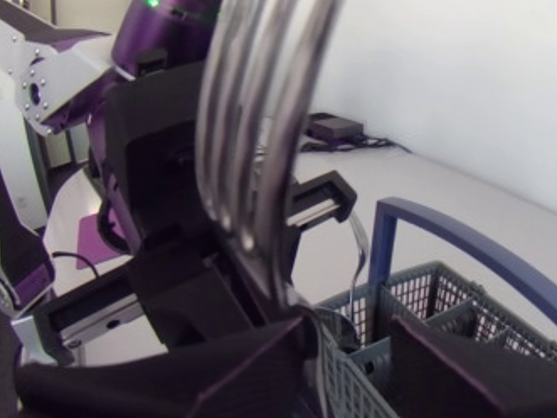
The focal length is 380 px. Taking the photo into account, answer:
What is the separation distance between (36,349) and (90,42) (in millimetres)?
378

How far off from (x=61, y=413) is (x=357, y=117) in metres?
1.301

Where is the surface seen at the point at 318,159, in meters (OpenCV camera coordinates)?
(0.109, -0.137, 1.046)

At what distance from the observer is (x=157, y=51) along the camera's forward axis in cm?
13.4

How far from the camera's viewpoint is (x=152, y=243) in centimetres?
14.7

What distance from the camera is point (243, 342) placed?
0.250 ft

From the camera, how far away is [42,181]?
2.662 metres

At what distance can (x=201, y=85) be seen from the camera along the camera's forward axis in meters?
0.126

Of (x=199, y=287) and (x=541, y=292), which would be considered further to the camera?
(x=541, y=292)

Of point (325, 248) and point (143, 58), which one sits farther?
point (325, 248)

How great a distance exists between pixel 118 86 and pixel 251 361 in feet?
0.333

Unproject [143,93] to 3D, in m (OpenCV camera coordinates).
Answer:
(-0.047, -0.039, 0.120)

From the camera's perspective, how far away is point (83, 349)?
448 millimetres

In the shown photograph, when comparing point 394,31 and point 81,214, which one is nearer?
point 81,214

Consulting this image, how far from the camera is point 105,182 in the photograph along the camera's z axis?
7.31 inches

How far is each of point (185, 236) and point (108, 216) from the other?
11.9cm

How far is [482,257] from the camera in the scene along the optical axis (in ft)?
0.653
